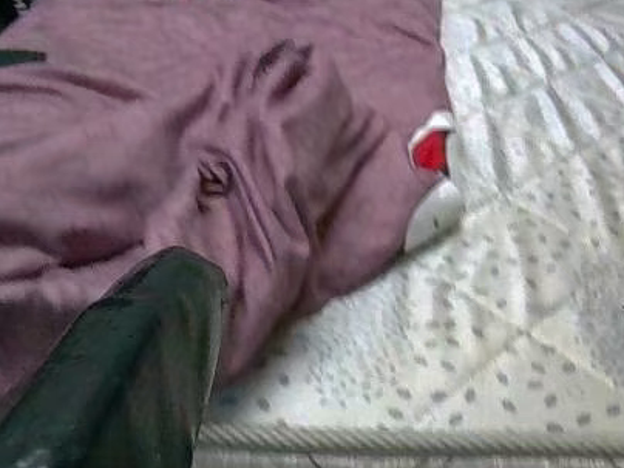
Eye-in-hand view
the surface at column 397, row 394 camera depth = 32 centimetres
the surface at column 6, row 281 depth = 34 centimetres
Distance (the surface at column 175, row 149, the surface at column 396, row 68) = 26 centimetres
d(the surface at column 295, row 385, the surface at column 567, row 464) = 14 centimetres
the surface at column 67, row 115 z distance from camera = 49 centimetres
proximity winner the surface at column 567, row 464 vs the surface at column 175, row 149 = The surface at column 567, row 464
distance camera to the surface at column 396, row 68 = 55 centimetres
